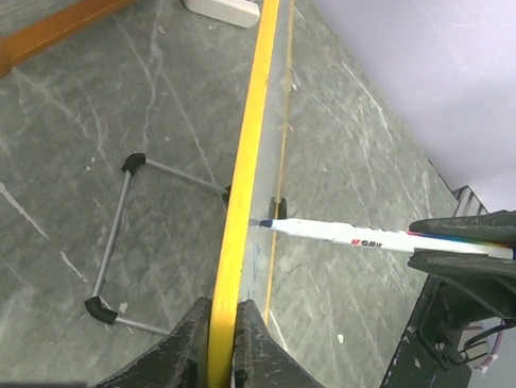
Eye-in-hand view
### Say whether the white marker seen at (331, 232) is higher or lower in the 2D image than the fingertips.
higher

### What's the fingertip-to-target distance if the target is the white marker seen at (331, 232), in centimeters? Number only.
7.9

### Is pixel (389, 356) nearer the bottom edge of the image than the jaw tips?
yes

